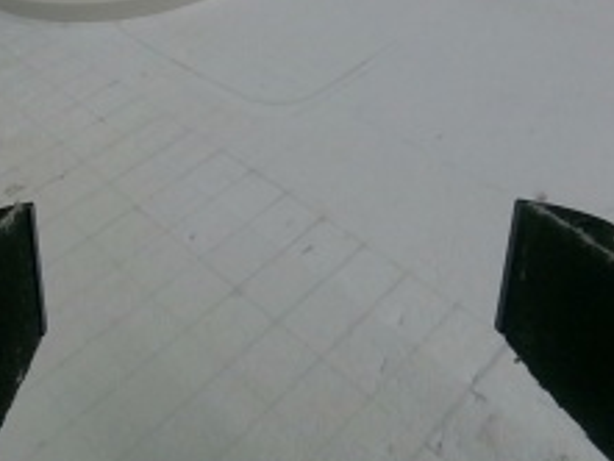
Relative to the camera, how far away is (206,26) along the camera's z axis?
13.07 inches

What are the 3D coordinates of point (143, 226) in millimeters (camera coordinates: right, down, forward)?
(-65, -2, 231)

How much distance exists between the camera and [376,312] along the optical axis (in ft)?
0.694

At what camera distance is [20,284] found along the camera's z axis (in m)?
0.086

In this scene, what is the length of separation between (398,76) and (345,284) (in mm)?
131

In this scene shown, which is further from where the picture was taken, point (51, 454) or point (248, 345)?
point (248, 345)

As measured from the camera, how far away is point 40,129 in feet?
0.879

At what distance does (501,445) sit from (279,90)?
7.17 inches

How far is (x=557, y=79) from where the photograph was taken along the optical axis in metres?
0.306

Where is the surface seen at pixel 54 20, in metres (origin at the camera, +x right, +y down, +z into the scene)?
(-0.148, -0.123, 0.332)

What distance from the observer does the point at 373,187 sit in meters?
0.251

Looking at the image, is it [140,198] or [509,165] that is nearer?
[140,198]

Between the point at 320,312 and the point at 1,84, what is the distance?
0.682 ft

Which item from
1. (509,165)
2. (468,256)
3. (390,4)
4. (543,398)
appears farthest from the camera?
(390,4)

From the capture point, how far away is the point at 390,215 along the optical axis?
242 millimetres

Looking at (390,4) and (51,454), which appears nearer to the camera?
(51,454)

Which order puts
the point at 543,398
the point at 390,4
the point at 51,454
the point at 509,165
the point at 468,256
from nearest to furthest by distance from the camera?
the point at 51,454, the point at 543,398, the point at 468,256, the point at 509,165, the point at 390,4

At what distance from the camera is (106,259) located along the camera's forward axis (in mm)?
219

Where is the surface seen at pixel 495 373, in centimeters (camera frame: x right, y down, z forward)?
(5.7, 4.4, 20.0)

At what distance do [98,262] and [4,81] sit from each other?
0.141 meters

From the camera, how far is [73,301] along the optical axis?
8.13 inches

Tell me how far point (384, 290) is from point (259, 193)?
0.065 metres

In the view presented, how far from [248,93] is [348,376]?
15.3 centimetres
